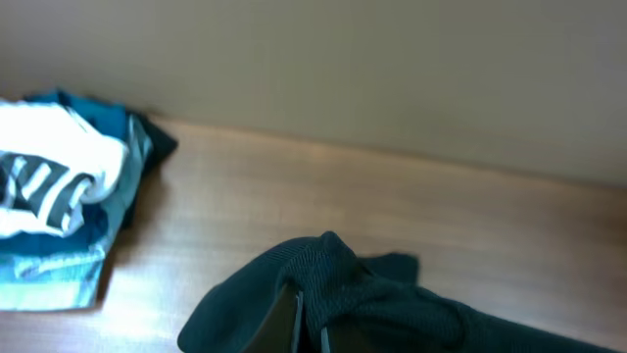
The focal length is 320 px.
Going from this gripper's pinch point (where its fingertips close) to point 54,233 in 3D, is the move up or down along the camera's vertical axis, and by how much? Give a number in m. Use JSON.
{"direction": "down", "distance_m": 0.038}

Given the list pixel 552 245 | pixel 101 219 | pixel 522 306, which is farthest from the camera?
pixel 552 245

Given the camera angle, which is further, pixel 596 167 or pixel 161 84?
pixel 596 167

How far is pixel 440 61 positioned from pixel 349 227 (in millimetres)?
297

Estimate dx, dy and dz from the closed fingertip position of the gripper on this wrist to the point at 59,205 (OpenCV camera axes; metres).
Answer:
(-0.317, 0.001, 0.297)

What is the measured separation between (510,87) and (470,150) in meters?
0.167

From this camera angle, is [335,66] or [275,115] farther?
[275,115]

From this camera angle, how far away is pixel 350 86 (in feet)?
1.653

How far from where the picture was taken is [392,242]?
54.9 cm

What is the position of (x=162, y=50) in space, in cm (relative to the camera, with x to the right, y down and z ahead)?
(-23.1, -19.3, 48.1)

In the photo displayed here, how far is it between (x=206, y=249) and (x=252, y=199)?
11.3 cm

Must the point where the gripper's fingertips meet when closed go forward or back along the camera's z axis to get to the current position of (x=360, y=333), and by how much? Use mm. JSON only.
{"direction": "back", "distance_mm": 34}

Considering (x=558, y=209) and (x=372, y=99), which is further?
(x=558, y=209)

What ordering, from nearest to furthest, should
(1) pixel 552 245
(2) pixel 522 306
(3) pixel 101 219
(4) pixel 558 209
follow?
(3) pixel 101 219 < (2) pixel 522 306 < (1) pixel 552 245 < (4) pixel 558 209

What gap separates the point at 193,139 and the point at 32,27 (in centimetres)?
28.0

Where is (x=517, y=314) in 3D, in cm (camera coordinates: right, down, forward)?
(33.0, 22.2, 50.9)

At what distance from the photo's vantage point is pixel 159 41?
1.531ft

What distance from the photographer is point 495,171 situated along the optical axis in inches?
25.63

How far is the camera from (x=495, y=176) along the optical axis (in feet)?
2.117

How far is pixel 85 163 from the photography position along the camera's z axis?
1.411 feet

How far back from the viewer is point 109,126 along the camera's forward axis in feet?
1.637

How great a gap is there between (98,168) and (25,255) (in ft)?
0.486

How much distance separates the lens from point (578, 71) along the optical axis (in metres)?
0.431

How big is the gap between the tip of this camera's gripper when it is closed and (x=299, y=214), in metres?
0.463

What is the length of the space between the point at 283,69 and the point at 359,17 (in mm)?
140

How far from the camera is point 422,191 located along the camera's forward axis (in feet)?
1.992

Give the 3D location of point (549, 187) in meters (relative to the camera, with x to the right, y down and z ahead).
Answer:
(0.482, 0.021, 0.644)
